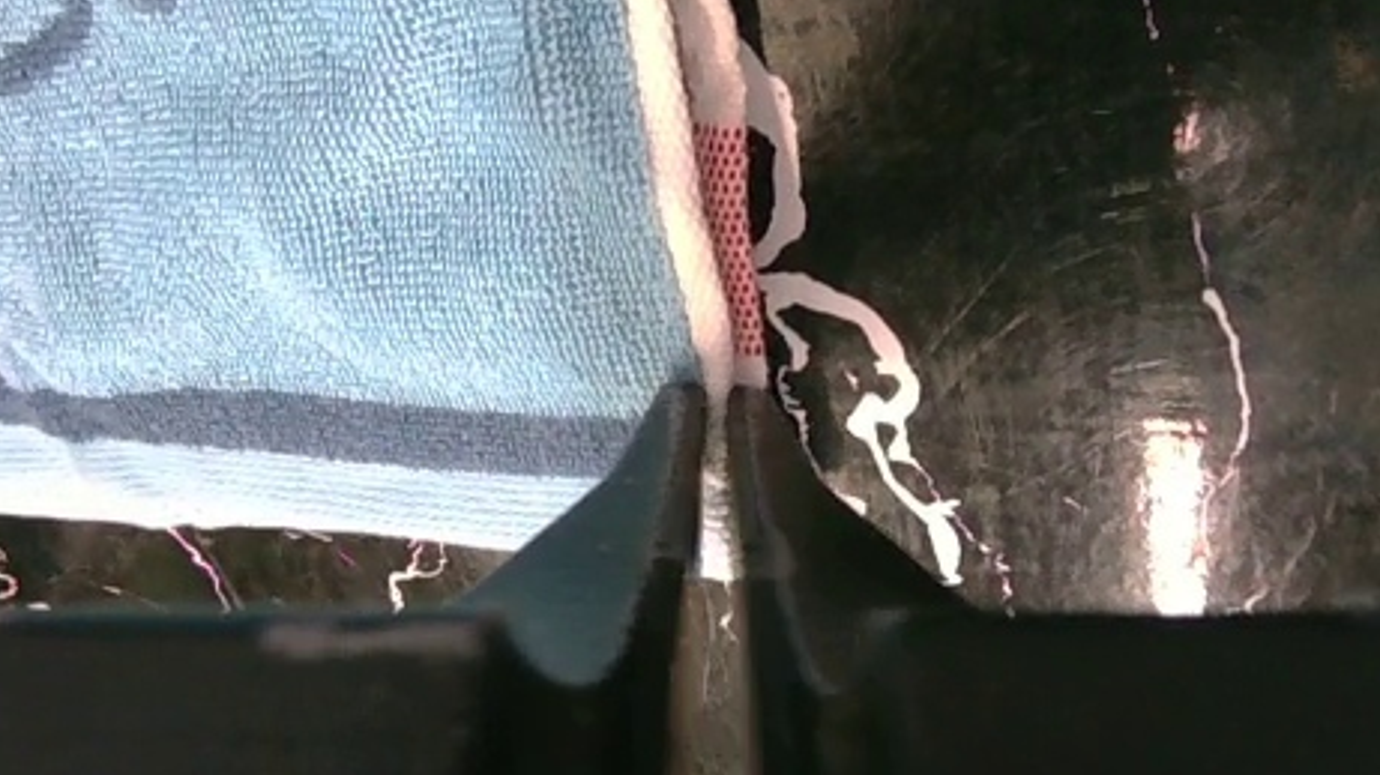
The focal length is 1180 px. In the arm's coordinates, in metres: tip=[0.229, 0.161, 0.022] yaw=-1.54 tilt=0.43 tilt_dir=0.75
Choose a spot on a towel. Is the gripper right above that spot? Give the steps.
Towel: at (252, 145)
Going straight down, the gripper lands at: (713, 416)
Gap right in the picture ≈ -0.063 m
Gap up in the picture ≈ 0.028 m
Picture right, in the arm's axes = (cos(yaw), sin(yaw)) = (cos(-1.54), sin(-1.54)) = (0.031, -1.000)
Picture up, in the arm's axes = (-sin(yaw), cos(yaw)) = (1.000, 0.031)
Move = gap right × picture right + gap up × picture up = -0.063 × (0.031, -1.000) + 0.028 × (1.000, 0.031) = (0.026, 0.064) m
Goal = tip + move = (0.229, 0.161) + (0.026, 0.064) = (0.255, 0.225) m
Length of the move = √(0.026² + 0.064²) = 0.069 m
Lined up (within 0.02 m)? 0.069 ≥ 0.02, so no
